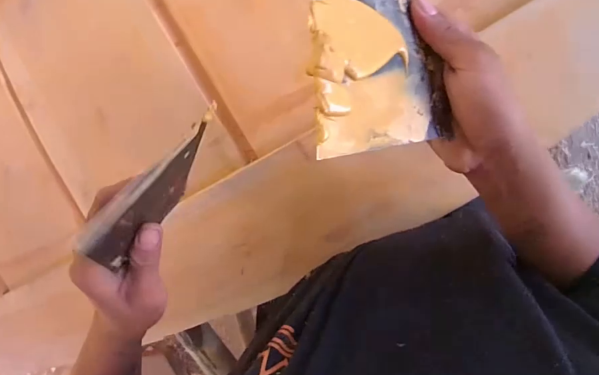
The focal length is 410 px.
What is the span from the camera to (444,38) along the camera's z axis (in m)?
0.225

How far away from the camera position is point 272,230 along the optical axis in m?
0.399

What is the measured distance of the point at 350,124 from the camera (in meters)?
0.212

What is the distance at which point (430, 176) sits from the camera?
1.201 feet

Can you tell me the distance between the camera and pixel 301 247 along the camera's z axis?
15.76 inches

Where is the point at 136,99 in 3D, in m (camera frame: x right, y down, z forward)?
(-0.164, -0.086, 0.387)

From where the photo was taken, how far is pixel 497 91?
0.714 feet

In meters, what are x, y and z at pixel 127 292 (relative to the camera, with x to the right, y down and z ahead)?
(-0.112, 0.074, 0.253)

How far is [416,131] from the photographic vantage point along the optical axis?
233mm

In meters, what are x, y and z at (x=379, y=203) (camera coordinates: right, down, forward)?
(0.074, 0.016, 0.378)

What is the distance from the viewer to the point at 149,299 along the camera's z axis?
25.9 cm

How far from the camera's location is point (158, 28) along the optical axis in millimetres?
364
